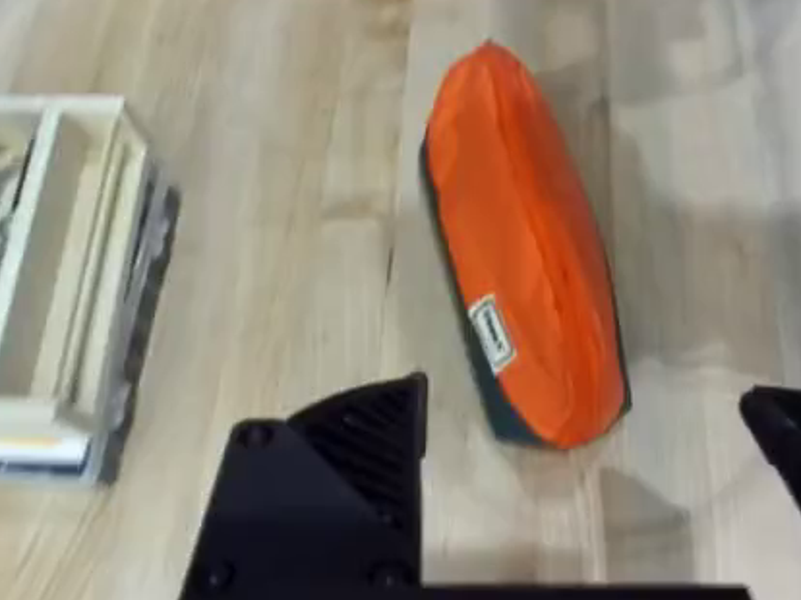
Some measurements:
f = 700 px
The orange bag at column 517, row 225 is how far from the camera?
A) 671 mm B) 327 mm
B
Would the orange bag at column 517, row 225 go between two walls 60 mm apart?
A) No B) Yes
A
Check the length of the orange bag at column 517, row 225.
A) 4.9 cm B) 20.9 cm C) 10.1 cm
B
